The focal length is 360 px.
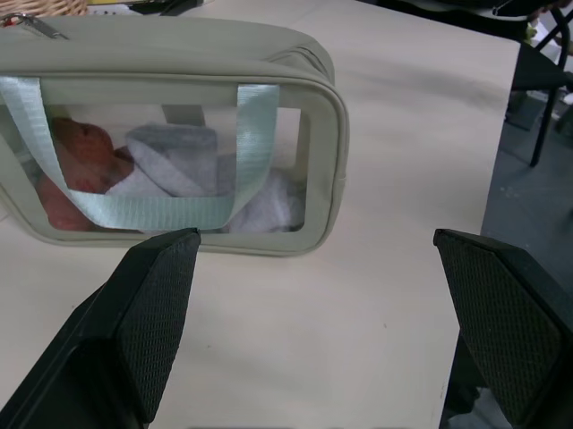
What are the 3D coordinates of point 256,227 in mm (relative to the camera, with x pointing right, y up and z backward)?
(-24, -8, -280)

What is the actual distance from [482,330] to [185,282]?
0.072m

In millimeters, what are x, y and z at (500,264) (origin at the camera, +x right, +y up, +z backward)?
(45, -10, -74)

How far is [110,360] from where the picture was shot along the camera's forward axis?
5.9 centimetres

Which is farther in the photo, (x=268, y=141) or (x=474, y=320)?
(x=268, y=141)

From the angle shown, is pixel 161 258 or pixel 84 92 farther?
pixel 84 92

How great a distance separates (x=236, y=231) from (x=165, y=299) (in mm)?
206

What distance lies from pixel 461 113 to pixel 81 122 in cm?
45.5

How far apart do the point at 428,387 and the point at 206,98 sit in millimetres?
233

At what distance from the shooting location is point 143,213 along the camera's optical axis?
255 millimetres

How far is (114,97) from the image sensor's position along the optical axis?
0.682 feet

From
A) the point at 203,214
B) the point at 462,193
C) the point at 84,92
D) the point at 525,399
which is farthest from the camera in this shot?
the point at 462,193

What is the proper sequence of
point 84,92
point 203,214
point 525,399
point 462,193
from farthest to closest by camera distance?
point 462,193 → point 203,214 → point 84,92 → point 525,399

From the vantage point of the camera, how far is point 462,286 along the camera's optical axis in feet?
0.290

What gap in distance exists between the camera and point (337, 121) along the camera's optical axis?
0.217 m

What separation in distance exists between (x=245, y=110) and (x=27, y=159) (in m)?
0.165

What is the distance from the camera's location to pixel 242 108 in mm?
206

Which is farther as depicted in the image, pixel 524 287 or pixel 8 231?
pixel 8 231

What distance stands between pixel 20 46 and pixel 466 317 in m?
0.260

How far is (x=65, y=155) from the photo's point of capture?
236 millimetres

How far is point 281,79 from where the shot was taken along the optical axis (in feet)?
0.651

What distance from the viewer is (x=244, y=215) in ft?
0.904

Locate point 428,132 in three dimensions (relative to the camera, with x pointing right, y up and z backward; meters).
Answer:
(0.176, 0.106, -0.436)
